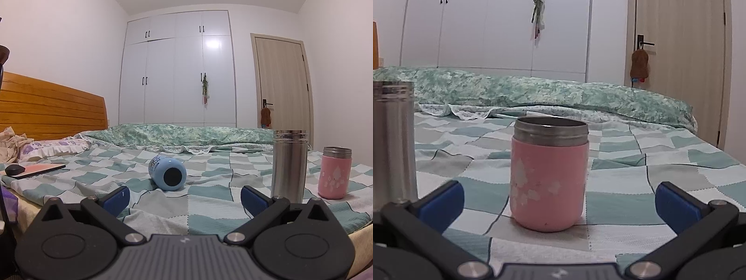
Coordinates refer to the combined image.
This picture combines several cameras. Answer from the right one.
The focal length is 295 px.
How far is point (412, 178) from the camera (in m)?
0.28
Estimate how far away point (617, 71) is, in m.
2.33
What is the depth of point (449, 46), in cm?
243.5
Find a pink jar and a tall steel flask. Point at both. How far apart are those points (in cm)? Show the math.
Pink jar: pixel (548, 177), depth ≈ 27.9 cm
Tall steel flask: pixel (387, 145), depth ≈ 25.1 cm
Offset in the image plane ≈ 16.1 cm
Depth offset = 27.9 - 25.1 = 2.8 cm
Straight-line distance = √(offset in the image plane² + depth offset²) = √(16.1² + 2.8²) = 16.3 cm
